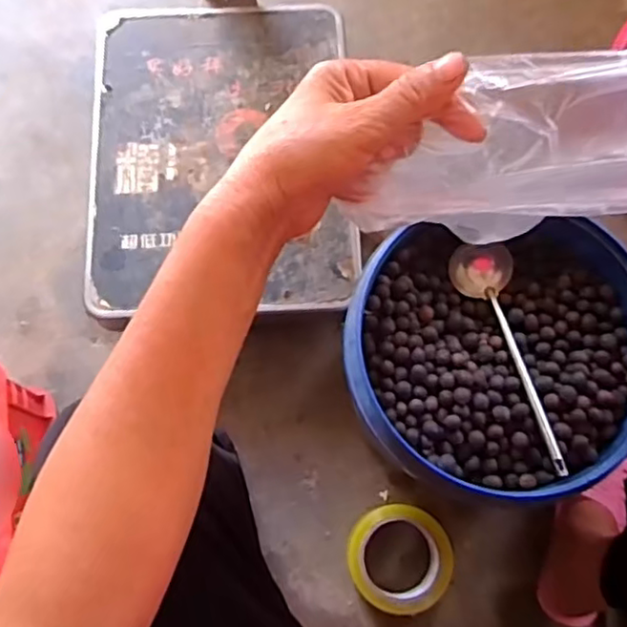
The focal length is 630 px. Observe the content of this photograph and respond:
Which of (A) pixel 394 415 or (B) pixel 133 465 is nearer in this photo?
(B) pixel 133 465

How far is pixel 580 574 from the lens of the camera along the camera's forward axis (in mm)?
667

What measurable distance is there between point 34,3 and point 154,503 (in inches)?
36.32

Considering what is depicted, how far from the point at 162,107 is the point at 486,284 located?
1.483 ft

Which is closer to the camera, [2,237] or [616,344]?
[616,344]

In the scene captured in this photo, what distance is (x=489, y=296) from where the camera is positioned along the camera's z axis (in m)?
0.593

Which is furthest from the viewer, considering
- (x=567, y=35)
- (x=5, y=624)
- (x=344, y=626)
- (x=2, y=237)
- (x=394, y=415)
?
(x=567, y=35)

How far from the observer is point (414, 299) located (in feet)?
1.890

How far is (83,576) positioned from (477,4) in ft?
3.180

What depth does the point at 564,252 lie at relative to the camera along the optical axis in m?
0.594

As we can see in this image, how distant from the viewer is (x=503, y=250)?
0.575 meters

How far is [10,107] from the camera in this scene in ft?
2.890

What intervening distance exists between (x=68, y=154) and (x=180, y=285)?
669mm

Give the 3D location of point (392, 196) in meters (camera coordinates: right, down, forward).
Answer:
(0.043, -0.064, 0.346)

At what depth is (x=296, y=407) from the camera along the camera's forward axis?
2.492ft

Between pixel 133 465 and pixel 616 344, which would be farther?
pixel 616 344

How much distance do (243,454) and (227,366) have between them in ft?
1.529

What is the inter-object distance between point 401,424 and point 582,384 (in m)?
0.158

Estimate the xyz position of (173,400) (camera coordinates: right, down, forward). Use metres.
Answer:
(-0.062, 0.038, 0.276)

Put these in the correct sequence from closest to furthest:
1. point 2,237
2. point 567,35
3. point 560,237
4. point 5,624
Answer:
1. point 5,624
2. point 560,237
3. point 2,237
4. point 567,35

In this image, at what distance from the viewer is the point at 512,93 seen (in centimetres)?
30.3

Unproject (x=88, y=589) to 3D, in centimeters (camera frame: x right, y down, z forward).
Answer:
(-9.1, 11.1, 25.0)

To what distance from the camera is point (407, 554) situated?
73.1 cm
